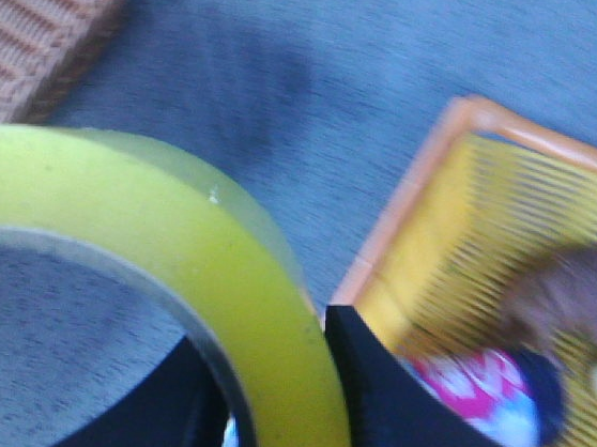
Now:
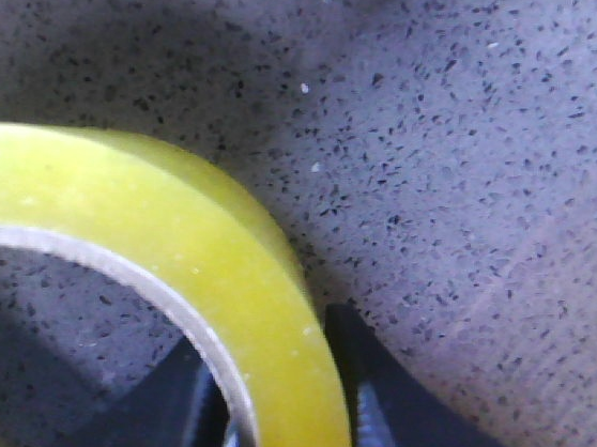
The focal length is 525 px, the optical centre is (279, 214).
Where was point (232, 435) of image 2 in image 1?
moved
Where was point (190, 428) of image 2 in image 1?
on the gripper
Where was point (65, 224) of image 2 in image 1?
moved
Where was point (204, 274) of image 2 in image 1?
moved
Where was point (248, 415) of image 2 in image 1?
moved
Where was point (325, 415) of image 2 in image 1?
moved
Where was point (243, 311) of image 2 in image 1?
moved
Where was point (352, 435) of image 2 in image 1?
on the gripper
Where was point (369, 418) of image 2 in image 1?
on the gripper
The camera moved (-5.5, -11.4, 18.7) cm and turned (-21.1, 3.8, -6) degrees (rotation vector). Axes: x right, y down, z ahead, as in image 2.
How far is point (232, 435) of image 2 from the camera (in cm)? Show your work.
In image 1: it moved, so can't triangulate
Depth ~ 8.1 cm
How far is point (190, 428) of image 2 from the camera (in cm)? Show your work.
In image 1: it moves with the camera, so can't triangulate
Depth ~ 6.8 cm
